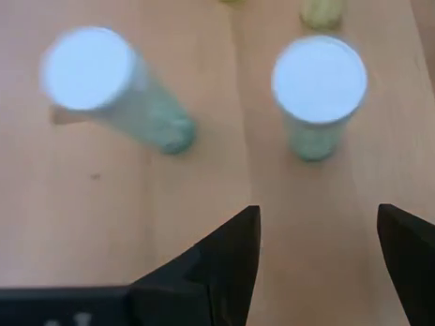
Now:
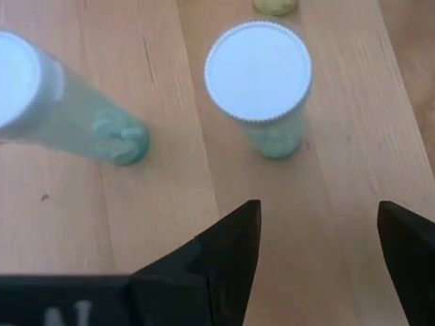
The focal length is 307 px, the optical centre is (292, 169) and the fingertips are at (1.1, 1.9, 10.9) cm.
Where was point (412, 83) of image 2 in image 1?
out of view
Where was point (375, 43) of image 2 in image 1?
[412, 63]
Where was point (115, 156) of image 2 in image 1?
[166, 144]
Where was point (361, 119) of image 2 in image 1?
[393, 131]
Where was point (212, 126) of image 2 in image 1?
[255, 125]
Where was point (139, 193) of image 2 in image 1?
[179, 182]
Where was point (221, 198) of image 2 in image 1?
[255, 193]
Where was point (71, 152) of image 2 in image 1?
[132, 136]
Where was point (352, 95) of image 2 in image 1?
[386, 108]
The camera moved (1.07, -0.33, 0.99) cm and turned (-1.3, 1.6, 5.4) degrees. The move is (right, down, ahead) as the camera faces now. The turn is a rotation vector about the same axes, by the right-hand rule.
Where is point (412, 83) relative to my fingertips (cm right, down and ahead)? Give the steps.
In image 1: out of view, so can't triangulate
Estimated depth ~ 13.7 cm
Right of the camera = (x - centre x) * depth / focal length = (412 - 292) * 13.7 / 307 = 5.4 cm
Down from the camera = (y - centre y) * depth / focal length = (83 - 169) * 13.7 / 307 = -3.8 cm
Offset = (right, down, depth) - fingertips = (5.4, -3.8, 13.7) - (1.1, 1.9, 10.9) = (4.3, -5.7, 2.8) cm
Between the fingers? no
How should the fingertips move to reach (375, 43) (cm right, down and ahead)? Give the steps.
In image 1: (412, 63)
Lens distortion: small
Without the rotation = (412, 63) rotated by (1.3, -1.6, -5.4) degrees = (392, 46)
Disparity in x = 392 - 375 = 17 px
Pixels from centre = 392 - 292 = 100 px
Depth = (focal length * move right - pixels from centre * move ahead) / disparity = (307 * 1.07 - 100 * 0.99) / 17 = (328.49 - 99) / 17 = 229.49 / 17 = 13.5 cm
Right of the camera = (x - centre x) * depth / focal length = (375 - 292) * 13.5 / 307 = 3.6 cm
Down from the camera = (y - centre y) * depth / focal length = (43 - 169) * 13.5 / 307 = -5.5 cm
Offset = (right, down, depth) - fingertips = (3.6, -5.5, 13.5) - (1.1, 1.9, 10.9) = (2.5, -7.4, 2.6) cm
Between the fingers? no
